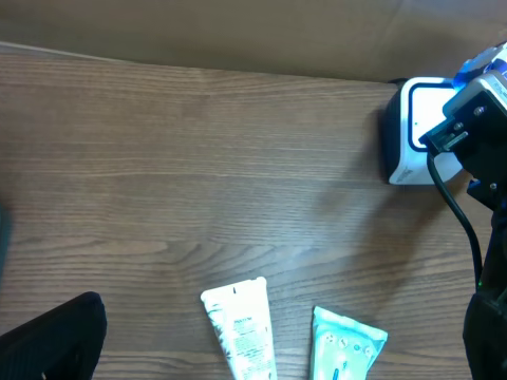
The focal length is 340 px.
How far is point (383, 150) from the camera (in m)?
0.49
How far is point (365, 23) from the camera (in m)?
0.42
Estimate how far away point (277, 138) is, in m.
0.48
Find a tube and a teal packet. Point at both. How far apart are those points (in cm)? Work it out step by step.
Tube: at (237, 302), depth ≈ 38.4 cm
Teal packet: at (349, 342), depth ≈ 38.8 cm
Gap across the image ≈ 13.5 cm
Depth gap = 38.8 - 38.4 = 0.4 cm
Total distance = √(gap across the image² + depth gap²) = √(13.5² + 0.4²) = 13.5 cm
